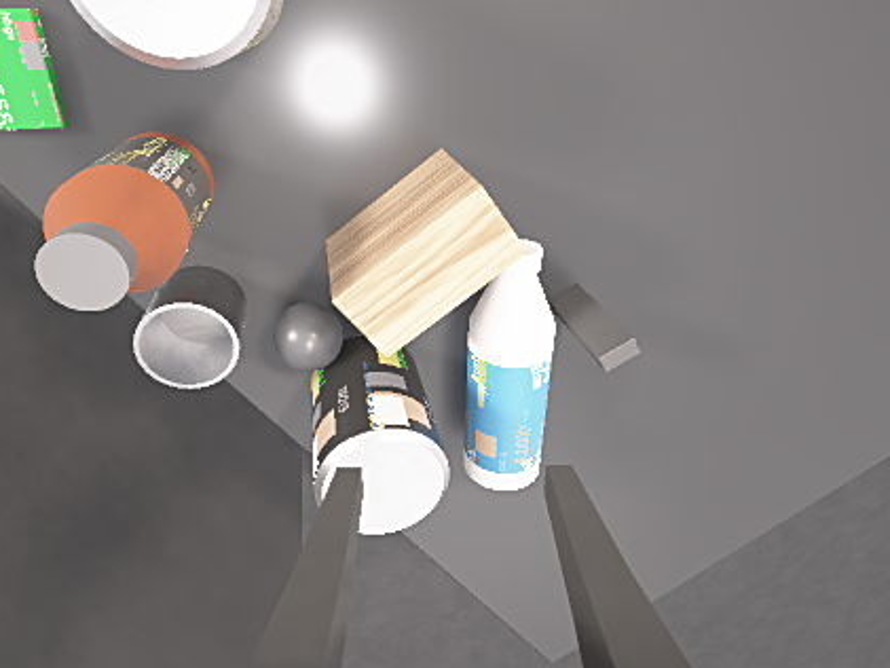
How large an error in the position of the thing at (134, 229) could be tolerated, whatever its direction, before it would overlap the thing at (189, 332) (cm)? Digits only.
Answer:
2.5
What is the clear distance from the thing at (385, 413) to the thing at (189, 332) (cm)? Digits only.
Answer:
5.5
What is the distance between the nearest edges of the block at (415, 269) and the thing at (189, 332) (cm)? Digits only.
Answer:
6.1
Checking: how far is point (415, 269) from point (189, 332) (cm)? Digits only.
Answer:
16.7
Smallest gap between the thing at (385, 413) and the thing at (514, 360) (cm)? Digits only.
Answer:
3.1
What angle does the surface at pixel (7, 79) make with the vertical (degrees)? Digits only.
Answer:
90
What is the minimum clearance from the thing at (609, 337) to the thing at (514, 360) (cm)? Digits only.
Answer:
0.7
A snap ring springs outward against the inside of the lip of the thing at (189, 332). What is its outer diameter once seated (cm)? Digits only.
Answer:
4.8
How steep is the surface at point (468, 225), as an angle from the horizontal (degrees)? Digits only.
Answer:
0
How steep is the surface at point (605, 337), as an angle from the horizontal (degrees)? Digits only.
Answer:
90
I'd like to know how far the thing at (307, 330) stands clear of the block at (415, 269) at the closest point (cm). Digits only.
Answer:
2.4
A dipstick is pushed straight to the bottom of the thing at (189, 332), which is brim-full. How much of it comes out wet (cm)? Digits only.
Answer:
4.7
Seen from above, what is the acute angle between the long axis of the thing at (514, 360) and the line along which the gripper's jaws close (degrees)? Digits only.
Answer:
89
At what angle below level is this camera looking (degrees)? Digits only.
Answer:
58
